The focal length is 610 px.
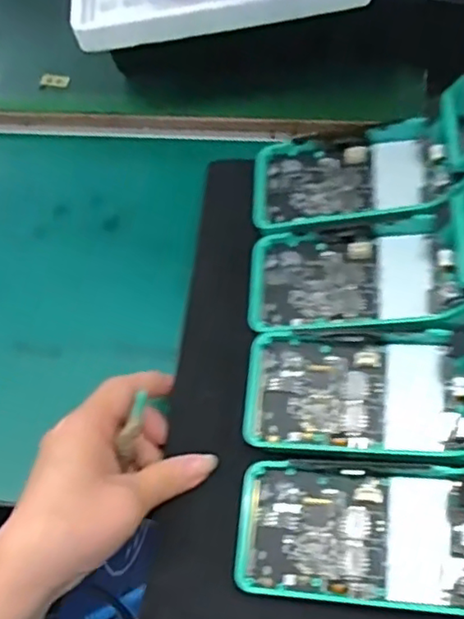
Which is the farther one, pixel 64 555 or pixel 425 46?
pixel 425 46

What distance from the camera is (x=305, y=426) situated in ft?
1.184

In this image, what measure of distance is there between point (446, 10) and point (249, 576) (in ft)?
1.491

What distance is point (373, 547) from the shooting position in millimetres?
321

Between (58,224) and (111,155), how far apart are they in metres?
0.071

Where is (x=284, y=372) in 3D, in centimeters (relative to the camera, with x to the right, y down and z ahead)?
(3.4, 4.1, 37.7)

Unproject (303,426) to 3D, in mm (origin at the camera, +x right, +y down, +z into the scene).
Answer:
(44, 72, 361)

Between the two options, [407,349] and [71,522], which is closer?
[71,522]

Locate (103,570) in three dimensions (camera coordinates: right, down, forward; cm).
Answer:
(-10.4, 21.6, 49.0)

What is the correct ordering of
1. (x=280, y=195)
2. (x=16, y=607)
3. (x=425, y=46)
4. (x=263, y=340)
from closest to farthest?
(x=16, y=607), (x=263, y=340), (x=280, y=195), (x=425, y=46)

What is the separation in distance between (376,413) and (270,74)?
330 millimetres

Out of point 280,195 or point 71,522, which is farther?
point 280,195

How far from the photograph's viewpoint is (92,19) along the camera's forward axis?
1.517ft

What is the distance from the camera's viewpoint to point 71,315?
1.503ft

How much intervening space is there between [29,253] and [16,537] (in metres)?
0.241

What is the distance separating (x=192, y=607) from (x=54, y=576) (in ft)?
0.272

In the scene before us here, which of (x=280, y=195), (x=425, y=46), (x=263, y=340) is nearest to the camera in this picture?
(x=263, y=340)

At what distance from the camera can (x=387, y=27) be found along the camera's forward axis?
0.527 metres

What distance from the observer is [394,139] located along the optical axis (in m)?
0.447

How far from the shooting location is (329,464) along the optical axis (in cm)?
34.7

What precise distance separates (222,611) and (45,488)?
12.4cm

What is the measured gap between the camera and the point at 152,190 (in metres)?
0.503

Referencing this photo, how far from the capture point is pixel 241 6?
1.471 ft
